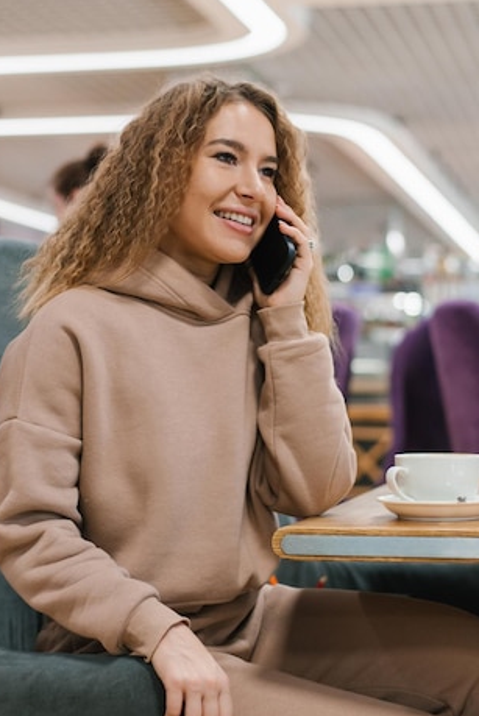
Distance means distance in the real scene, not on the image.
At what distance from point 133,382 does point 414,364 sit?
6.74 ft

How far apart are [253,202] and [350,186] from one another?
12.2 meters

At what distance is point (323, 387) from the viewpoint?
1.68m

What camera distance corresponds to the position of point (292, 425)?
1.65m

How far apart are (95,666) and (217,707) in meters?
0.14

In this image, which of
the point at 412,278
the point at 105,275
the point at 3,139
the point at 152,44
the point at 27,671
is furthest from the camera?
the point at 412,278

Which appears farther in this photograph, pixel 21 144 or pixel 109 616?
pixel 21 144

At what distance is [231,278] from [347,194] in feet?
41.9

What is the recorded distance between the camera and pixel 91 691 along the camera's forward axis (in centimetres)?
130

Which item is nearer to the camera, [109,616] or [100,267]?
[109,616]

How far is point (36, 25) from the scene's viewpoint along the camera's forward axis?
7714mm

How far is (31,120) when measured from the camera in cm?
1006

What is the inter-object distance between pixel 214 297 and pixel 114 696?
584mm

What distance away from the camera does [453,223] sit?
15.4 meters

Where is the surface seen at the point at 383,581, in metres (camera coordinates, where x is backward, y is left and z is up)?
(-2.04, -0.23, -0.36)

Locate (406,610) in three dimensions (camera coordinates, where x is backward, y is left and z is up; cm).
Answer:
(-176, -23, -35)

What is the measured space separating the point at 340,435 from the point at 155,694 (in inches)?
20.2

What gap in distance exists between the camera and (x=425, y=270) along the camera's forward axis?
630 inches

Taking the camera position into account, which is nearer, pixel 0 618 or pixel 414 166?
pixel 0 618

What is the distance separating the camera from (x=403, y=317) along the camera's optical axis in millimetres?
13603

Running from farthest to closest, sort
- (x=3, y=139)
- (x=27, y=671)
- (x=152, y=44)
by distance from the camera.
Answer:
(x=3, y=139), (x=152, y=44), (x=27, y=671)

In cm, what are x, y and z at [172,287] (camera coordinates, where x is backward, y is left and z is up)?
(-164, 9, 9)

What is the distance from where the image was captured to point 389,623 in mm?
1733
